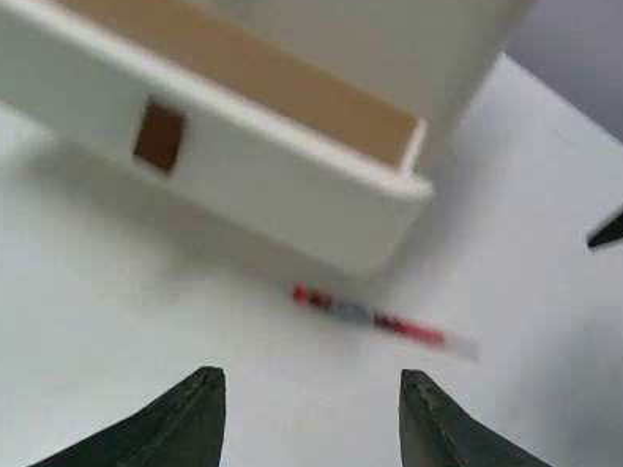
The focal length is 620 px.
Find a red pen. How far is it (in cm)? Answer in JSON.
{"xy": [352, 313], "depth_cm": 43.7}
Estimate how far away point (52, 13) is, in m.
0.289
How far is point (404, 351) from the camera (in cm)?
43.6
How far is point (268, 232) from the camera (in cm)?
35.7
